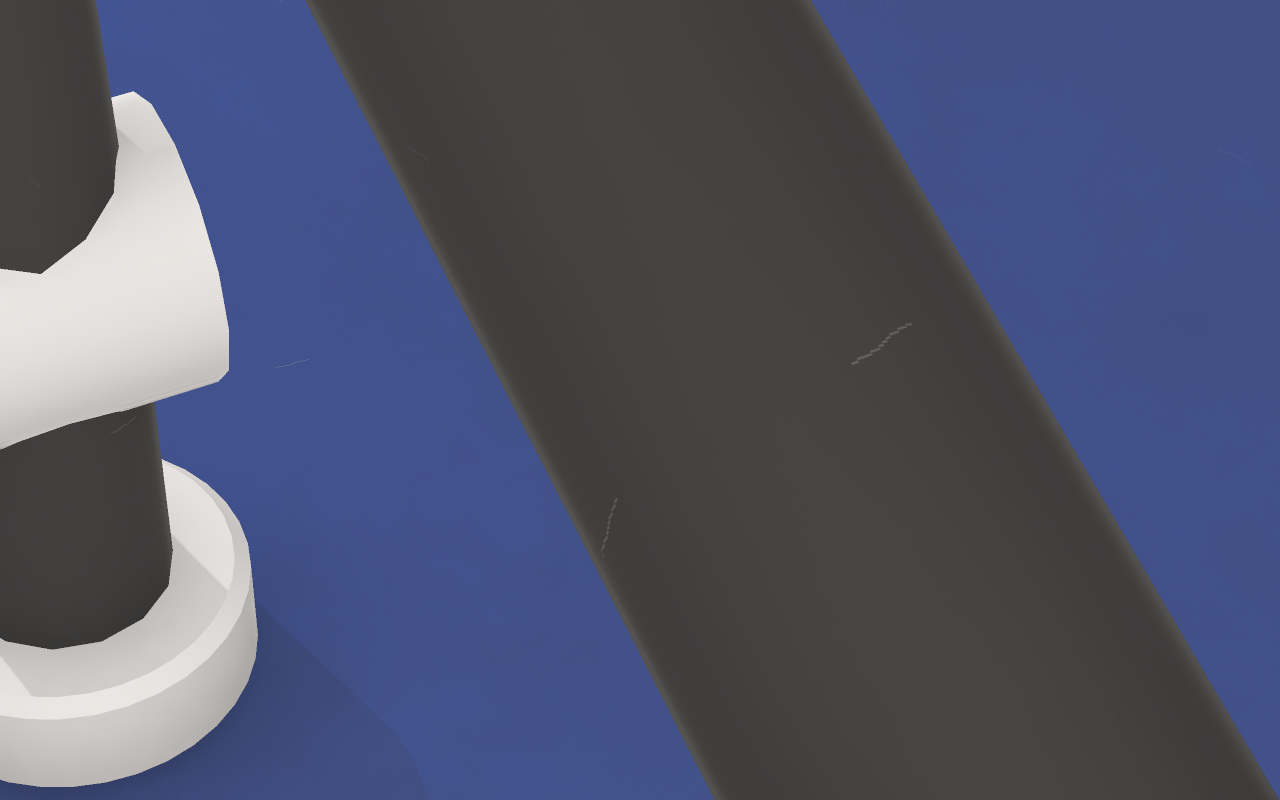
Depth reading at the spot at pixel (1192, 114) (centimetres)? Around 109.3 centimeters.
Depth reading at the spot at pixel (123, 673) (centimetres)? Around 87.9 centimeters.
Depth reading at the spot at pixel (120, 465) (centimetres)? Around 85.1 centimeters.
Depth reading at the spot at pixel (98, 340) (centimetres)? Around 80.7 centimeters.
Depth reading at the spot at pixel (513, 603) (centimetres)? Around 94.4 centimeters.
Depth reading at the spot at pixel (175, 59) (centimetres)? Around 110.6 centimeters.
